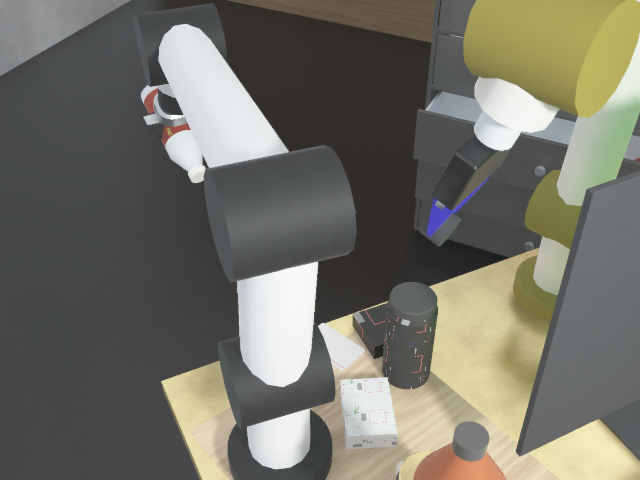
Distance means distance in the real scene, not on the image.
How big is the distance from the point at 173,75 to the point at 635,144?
150.6 cm

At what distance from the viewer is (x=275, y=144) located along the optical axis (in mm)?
730

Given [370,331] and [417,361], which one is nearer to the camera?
[417,361]

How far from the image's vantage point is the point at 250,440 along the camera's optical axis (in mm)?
942

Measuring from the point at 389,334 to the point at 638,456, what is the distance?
355 millimetres

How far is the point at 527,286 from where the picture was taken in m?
1.20

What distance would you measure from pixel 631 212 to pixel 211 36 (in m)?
0.63

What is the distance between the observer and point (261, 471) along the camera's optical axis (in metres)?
0.94

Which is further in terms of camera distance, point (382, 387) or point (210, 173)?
point (382, 387)

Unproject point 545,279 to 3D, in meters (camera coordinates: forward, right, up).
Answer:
(1.178, 0.346, -0.061)

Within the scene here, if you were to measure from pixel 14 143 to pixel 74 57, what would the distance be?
70.5 cm

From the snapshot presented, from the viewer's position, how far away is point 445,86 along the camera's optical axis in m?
2.10

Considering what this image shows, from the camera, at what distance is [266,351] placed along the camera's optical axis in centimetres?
78.7

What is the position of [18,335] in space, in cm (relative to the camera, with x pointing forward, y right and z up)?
(211.7, -83.2, -26.3)

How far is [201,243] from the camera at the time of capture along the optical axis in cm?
241.8

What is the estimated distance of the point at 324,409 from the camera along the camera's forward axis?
1.06m

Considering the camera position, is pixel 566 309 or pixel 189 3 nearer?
pixel 566 309
